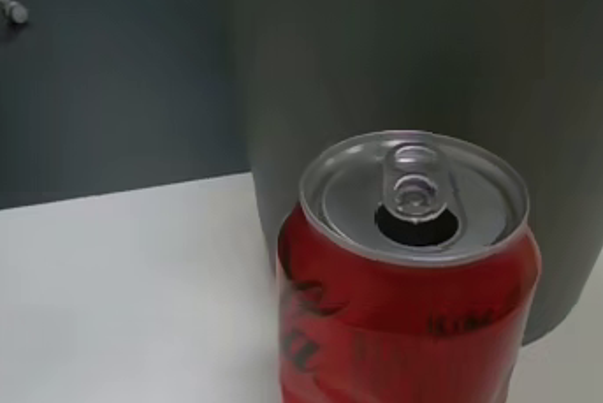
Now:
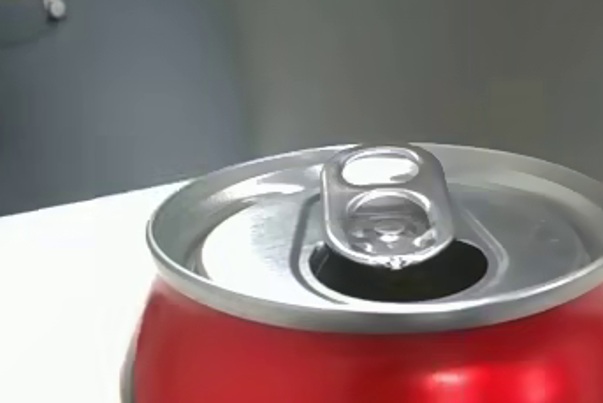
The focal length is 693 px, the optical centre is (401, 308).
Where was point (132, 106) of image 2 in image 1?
[95, 114]
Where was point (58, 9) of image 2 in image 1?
[21, 15]
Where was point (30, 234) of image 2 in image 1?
[38, 225]
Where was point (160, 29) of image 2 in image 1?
[125, 39]
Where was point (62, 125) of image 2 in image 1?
[23, 130]
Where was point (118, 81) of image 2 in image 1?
[81, 89]
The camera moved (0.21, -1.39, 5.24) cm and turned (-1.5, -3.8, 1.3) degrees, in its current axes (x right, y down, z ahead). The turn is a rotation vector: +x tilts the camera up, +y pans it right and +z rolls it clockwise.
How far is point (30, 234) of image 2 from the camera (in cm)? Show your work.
Same point in image 1: (38, 225)
Lens distortion: small
Corrected for the turn = (38, 225) rotated by (1.5, 3.8, -1.3) degrees = (92, 217)
Disparity in x = 92 - 30 = 62 px
Pixels from centre = 92 - 401 = -309 px
Depth = (focal length × move right - pixels from centre × move ahead) / disparity = (693 × 0.21 - (-309) × 5.24) / 62 = (145.53 - (-1619.16)) / 62 = 1764.69 / 62 = 28.5 cm
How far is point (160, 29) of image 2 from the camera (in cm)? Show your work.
Same point in image 1: (125, 39)
Lens distortion: small
Corrected for the turn = (125, 39) rotated by (1.5, 3.8, -1.3) degrees = (168, 30)
Disparity in x = 168 - 160 = 8 px, too small to triangulate
Depth by eye ≈ 199.6 cm
